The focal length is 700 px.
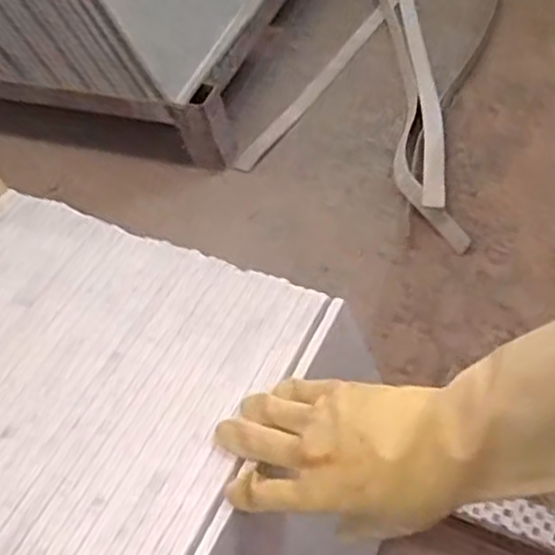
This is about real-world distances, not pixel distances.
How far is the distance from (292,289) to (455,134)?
0.789 metres

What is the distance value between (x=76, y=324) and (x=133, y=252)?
0.075 meters

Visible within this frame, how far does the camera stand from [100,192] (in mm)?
1304

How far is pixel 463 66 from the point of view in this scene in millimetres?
1345

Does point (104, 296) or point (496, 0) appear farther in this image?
point (496, 0)

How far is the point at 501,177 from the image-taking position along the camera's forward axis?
1.160 metres

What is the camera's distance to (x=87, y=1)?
107.6 cm

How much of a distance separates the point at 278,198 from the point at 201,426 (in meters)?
0.760

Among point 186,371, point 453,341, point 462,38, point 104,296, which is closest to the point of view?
point 186,371

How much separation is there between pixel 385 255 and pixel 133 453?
68.2 cm

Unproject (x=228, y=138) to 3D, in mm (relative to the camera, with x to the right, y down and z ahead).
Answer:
(-85, -261, 1299)

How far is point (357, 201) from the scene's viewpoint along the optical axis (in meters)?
1.199

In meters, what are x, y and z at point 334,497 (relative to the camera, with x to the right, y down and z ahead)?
(0.037, 0.128, 0.435)

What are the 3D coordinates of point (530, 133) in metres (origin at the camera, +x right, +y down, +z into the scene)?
(0.466, -0.265, 1.207)

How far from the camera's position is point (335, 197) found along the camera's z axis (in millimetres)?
1213

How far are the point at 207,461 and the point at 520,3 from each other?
1374 millimetres

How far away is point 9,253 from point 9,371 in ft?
0.404

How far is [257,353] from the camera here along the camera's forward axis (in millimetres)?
542

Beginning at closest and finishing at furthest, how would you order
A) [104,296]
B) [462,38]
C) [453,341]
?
1. [104,296]
2. [453,341]
3. [462,38]

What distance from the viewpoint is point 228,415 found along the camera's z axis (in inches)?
20.22

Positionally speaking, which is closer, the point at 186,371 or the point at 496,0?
the point at 186,371

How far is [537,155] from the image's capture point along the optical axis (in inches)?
46.50

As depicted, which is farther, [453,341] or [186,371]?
[453,341]
